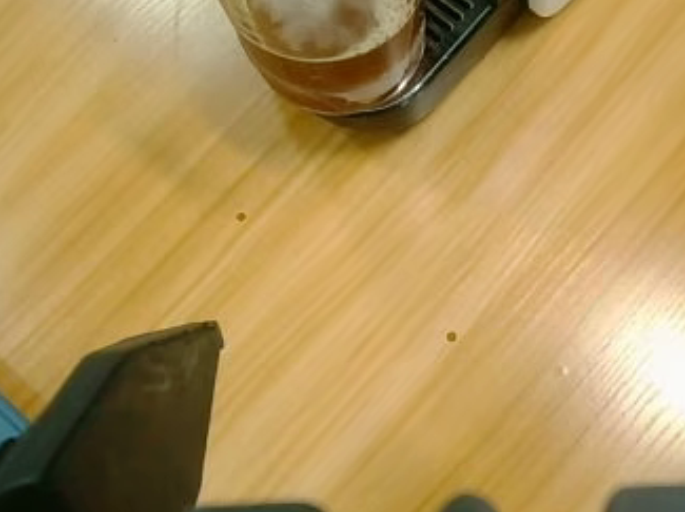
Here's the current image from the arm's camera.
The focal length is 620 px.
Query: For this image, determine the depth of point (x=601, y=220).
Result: Around 242 mm.
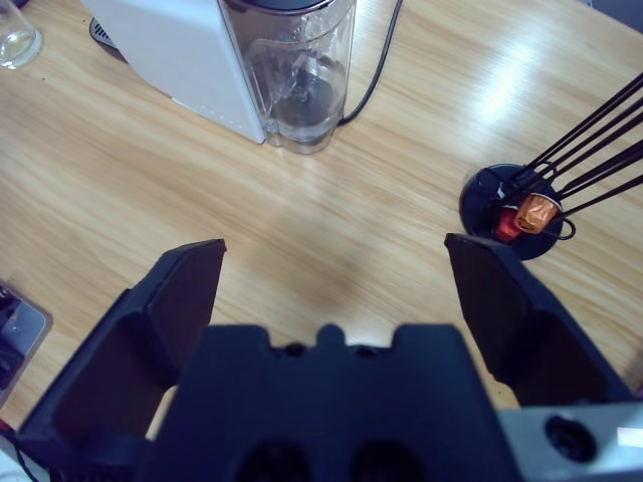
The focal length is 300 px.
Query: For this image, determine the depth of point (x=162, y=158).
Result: Around 342 mm.
